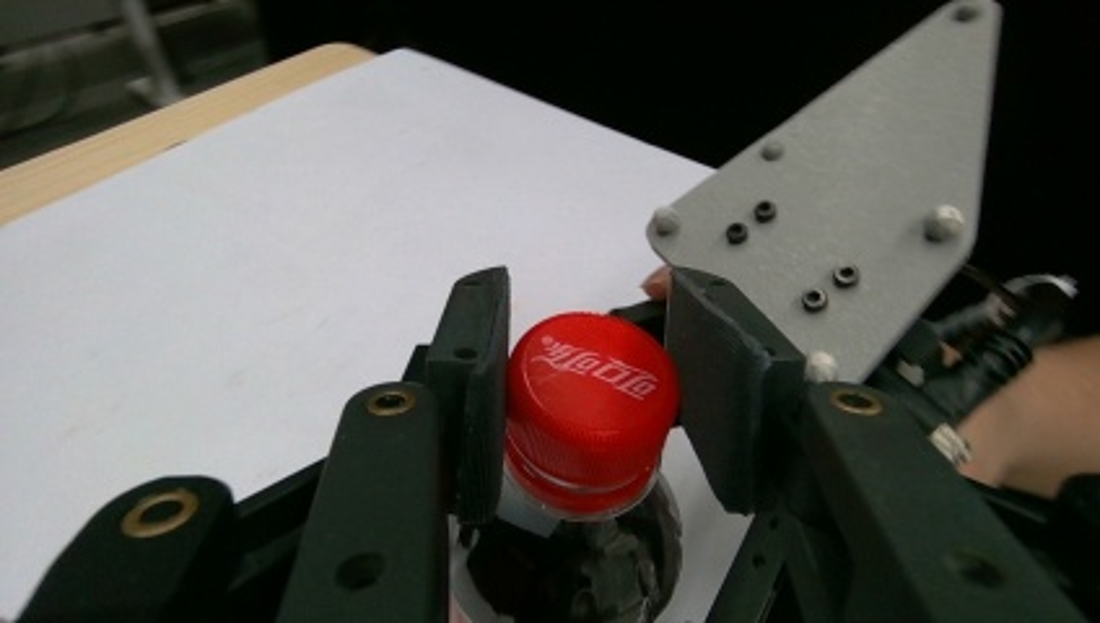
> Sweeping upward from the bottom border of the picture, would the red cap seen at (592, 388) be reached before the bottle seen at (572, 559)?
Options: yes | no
no
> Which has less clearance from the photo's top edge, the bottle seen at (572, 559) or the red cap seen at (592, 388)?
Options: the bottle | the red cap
the red cap
